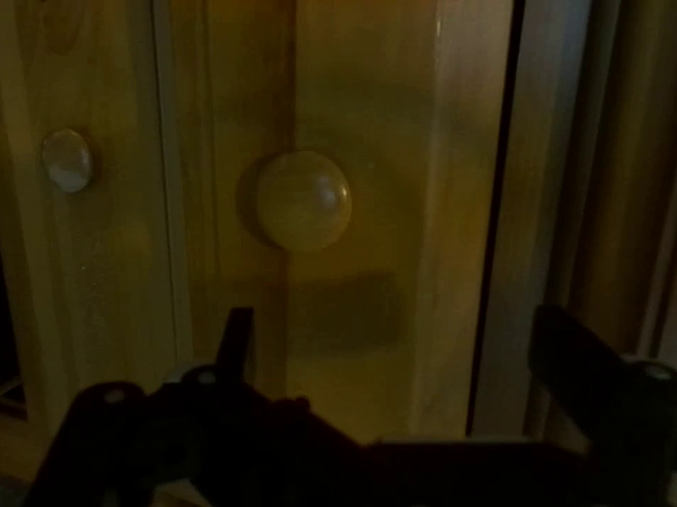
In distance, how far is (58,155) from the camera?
346mm

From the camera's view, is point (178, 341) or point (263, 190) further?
point (178, 341)

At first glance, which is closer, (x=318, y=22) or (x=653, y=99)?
(x=318, y=22)

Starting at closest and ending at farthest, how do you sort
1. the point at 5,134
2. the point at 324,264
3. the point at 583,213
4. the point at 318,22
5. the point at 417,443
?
the point at 417,443, the point at 318,22, the point at 324,264, the point at 583,213, the point at 5,134

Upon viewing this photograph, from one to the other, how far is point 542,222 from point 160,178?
0.243 meters

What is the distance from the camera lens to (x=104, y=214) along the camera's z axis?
0.370m

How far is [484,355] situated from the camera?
330 mm

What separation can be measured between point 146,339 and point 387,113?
0.887 feet

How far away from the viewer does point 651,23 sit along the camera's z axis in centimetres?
24.4

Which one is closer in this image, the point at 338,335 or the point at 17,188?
the point at 338,335

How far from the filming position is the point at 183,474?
0.114m

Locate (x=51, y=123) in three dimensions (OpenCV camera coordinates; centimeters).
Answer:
(-20.8, -9.4, 36.0)

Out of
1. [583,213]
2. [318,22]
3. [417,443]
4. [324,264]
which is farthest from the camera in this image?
[583,213]

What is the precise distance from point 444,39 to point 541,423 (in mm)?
237

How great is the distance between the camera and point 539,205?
29.2 centimetres

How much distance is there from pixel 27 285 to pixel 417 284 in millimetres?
348

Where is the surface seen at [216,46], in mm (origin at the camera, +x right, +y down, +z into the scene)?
(-56, -94, 232)

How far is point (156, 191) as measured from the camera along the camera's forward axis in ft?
1.157

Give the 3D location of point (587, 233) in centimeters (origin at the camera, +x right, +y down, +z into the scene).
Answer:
(13.2, -1.1, 28.7)

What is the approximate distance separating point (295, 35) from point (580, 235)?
0.604 ft

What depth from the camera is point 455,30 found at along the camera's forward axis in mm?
212

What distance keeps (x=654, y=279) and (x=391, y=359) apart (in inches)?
5.27

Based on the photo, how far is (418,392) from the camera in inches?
10.08
